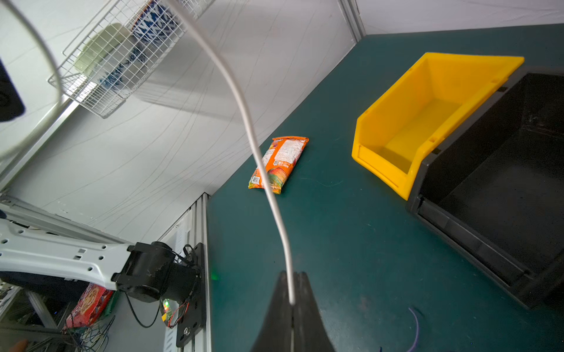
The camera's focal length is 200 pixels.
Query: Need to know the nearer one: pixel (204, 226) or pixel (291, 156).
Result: pixel (291, 156)
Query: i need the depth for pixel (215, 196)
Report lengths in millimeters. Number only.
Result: 635
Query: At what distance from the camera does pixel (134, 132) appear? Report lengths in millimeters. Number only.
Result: 550
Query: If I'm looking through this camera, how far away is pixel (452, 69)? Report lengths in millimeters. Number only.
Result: 285
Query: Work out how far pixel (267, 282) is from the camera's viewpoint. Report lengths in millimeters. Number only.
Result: 344
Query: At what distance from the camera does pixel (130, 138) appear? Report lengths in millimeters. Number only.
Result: 553
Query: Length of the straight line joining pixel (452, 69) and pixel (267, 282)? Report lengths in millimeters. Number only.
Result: 422
